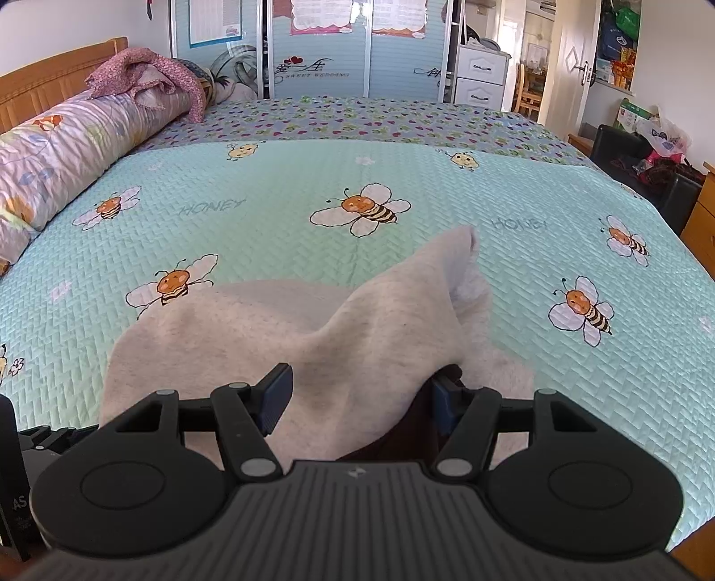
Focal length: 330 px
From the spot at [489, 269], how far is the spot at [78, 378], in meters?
approximately 0.551m

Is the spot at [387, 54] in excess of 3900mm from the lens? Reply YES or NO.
NO

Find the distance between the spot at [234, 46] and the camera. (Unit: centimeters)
approximately 171.0cm

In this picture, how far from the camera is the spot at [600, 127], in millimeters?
approximately 1253mm

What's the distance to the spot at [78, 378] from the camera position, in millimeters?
approximately 281mm

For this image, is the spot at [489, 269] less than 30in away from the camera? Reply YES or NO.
YES

